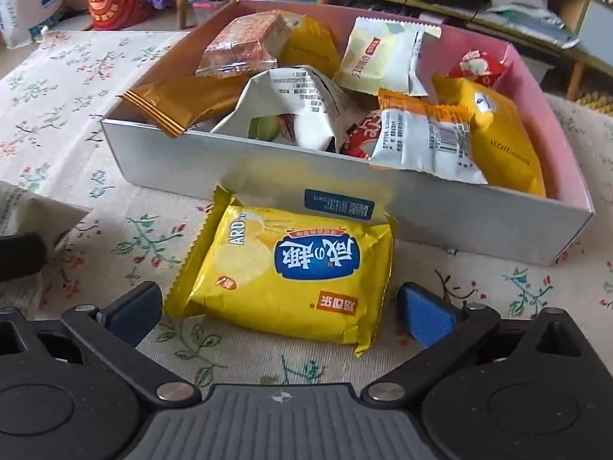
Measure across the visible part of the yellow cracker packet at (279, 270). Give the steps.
Real size ≈ 8.3 cm
Opposite edges: (189, 250), (384, 293)
Size in pixels = √((384 - 189)² + (293 - 250)²) = 200 px
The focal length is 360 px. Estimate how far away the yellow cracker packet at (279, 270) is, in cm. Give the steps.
Distance from the camera = focal length × real size / size in pixels = 360 × 8.3 / 200 = 14.9 cm
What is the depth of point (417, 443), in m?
0.042
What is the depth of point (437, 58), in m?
0.275
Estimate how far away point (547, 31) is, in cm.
71.1
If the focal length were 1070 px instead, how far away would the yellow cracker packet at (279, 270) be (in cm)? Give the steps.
Distance from the camera = focal length × real size / size in pixels = 1070 × 8.3 / 200 = 44.4 cm
